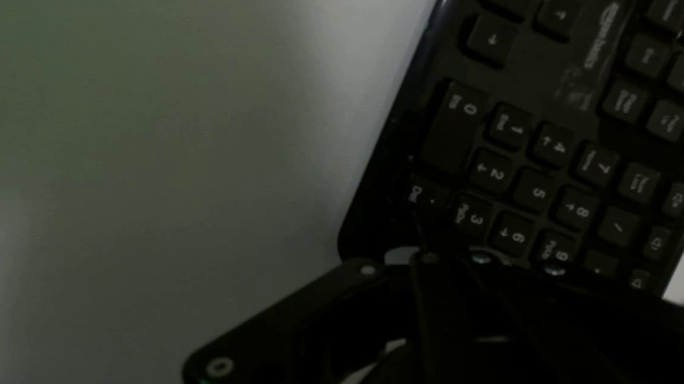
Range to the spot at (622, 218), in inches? 6.9 in.
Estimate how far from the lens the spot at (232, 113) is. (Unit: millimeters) 171 mm.
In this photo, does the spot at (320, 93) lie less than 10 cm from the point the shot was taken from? No.
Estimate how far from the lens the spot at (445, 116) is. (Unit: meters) 0.166 m.
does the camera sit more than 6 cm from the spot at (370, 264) Yes.
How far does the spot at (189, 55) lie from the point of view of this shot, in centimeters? 16.6 cm.
